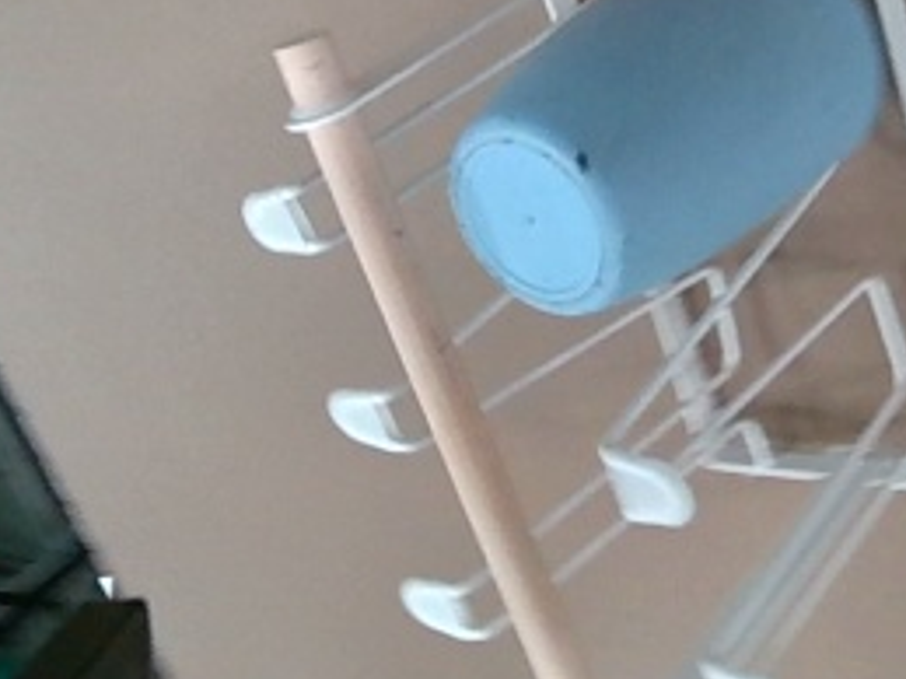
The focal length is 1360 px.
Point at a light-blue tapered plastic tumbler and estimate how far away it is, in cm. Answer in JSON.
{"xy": [715, 85], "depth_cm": 32.0}
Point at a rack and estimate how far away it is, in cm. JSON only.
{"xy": [715, 348], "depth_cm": 53.8}
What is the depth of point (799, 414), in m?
0.528
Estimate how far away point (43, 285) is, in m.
0.836
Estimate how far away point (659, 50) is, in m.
0.321
